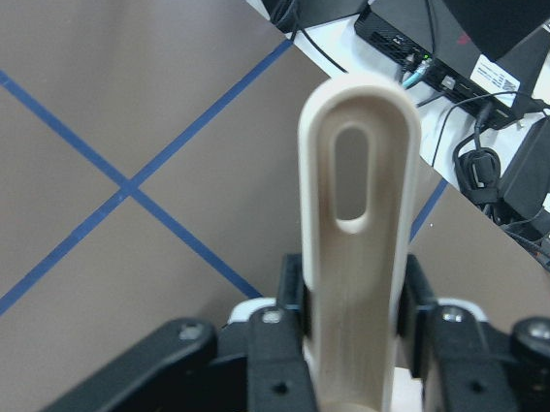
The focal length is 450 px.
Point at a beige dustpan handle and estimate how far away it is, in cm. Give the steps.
Location: (354, 258)
Endpoints: (303, 244), (406, 244)
Size in pixels = 406 - 303 = 103 px
Real size ≈ 3.1 cm
Distance from the camera = focal length * real size / size in pixels = 450 * 3.1 / 103 = 13.5 cm
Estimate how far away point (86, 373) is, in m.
0.344
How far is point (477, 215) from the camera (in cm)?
52.3
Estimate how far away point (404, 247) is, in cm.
13.5
